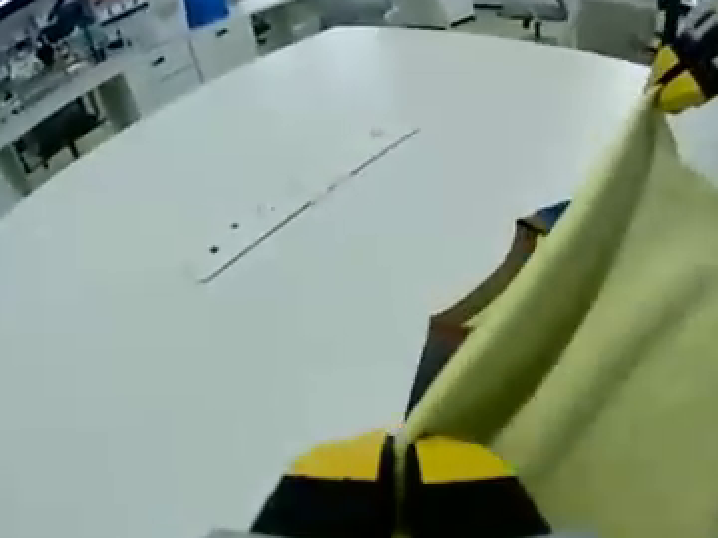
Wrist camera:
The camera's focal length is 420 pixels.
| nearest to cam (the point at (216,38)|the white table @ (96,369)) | the white table @ (96,369) |
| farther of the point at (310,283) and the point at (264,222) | the point at (264,222) |
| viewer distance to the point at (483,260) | 30.0 cm |
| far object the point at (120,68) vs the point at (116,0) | the point at (116,0) |
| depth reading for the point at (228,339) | 29.2 cm |
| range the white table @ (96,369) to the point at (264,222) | 20.3 cm |
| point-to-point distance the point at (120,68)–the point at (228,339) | 207.1 cm |
